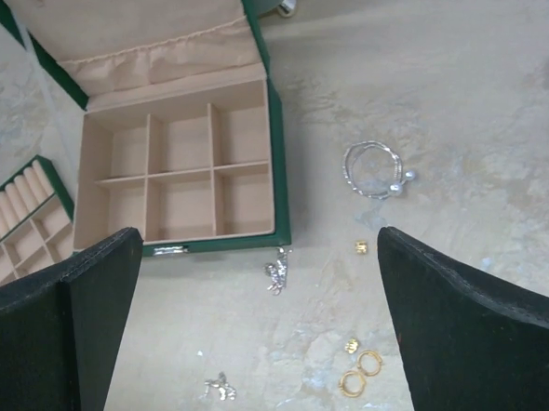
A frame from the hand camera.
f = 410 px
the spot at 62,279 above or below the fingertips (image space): Below.
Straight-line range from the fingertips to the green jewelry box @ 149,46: 332 mm.
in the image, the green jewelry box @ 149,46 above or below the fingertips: Above.
